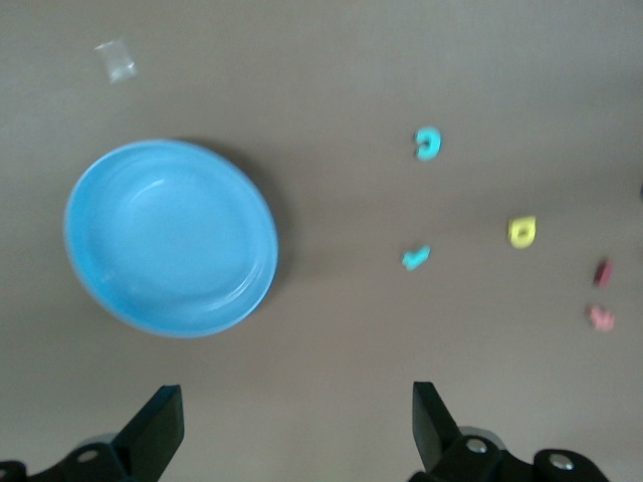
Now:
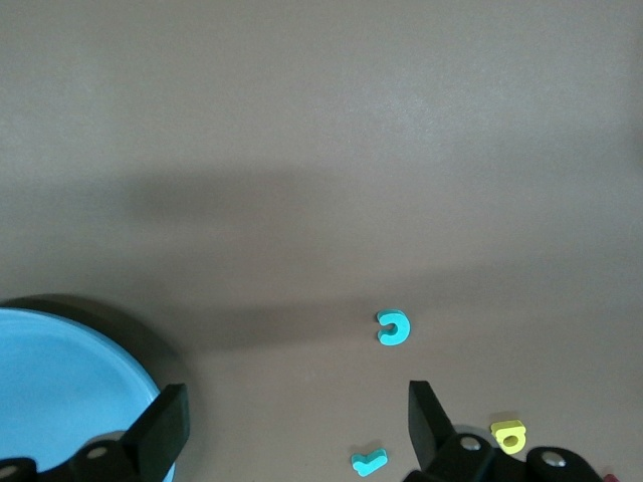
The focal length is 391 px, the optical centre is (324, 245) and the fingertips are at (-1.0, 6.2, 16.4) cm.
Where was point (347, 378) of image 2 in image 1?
[394, 189]
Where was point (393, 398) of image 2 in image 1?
[430, 203]
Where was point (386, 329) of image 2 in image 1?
[421, 146]
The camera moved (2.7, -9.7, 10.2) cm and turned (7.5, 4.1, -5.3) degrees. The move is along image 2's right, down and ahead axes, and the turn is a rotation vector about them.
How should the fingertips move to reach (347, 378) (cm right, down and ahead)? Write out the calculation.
Same point in image 1: (394, 189)
Lens distortion: small
Without the rotation = (394, 189) rotated by (-7.5, -4.1, 5.3) degrees = (367, 246)
Parallax in y = 246 - 378 = -132 px
Pixels from centre = 246 - 245 = 1 px
Depth = (focal length · move down - pixels from centre · move ahead) / parallax = (391 · (-9.7) - 1 · 10.2) / (-132) = (-3792.7 - 10.2) / (-132) = -3802.9 / (-132) = 28.8 cm
Right of the camera = (x - centre x) · depth / focal length = (347 - 324) · 28.8 / 391 = 1.7 cm
Down from the camera = (y - centre y) · depth / focal length = (378 - 245) · 28.8 / 391 = 9.8 cm
From the fingertips = (right, down, depth) - fingertips = (1.7, 9.8, 28.8) - (-1.0, 6.2, 16.4) = (2.7, 3.6, 12.4) cm
Between the fingers? no
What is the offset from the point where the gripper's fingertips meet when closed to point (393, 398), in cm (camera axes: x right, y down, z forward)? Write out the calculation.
Same point in image 1: (430, 203)
Lens distortion: small
Without the rotation = (430, 203) rotated by (-7.5, -4.1, 5.3) degrees = (401, 263)
Parallax in y = 263 - 398 = -135 px
Pixels from centre = 263 - 245 = 18 px
Depth = (focal length · move down - pixels from centre · move ahead) / parallax = (391 · (-9.7) - 18 · 10.2) / (-135) = (-3792.7 - 183.6) / (-135) = -3976.3 / (-135) = 29.5 cm
Right of the camera = (x - centre x) · depth / focal length = (393 - 324) · 29.5 / 391 = 5.2 cm
Down from the camera = (y - centre y) · depth / focal length = (398 - 245) · 29.5 / 391 = 11.5 cm
From the fingertips = (right, down, depth) - fingertips = (5.2, 11.5, 29.5) - (-1.0, 6.2, 16.4) = (6.2, 5.3, 13.1) cm
Between the fingers? no
